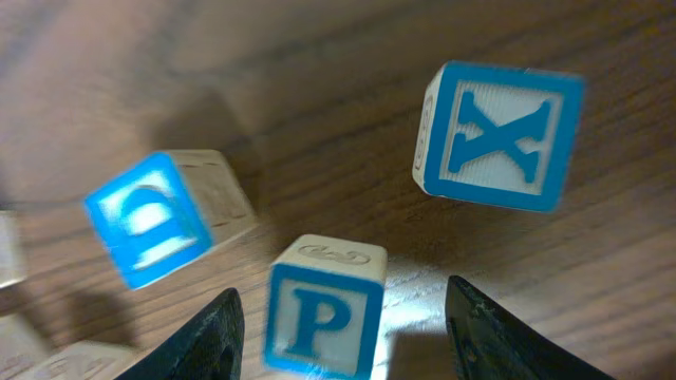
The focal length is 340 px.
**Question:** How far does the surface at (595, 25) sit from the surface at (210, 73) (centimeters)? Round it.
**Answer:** 12 cm

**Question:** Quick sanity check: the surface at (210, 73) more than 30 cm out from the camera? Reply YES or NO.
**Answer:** NO

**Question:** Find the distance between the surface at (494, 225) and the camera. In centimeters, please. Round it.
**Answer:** 11 cm

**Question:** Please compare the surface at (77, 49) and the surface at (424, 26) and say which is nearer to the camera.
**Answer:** the surface at (424, 26)

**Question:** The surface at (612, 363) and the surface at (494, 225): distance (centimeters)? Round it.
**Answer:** 6 cm

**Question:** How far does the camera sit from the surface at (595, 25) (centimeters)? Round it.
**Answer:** 10 cm

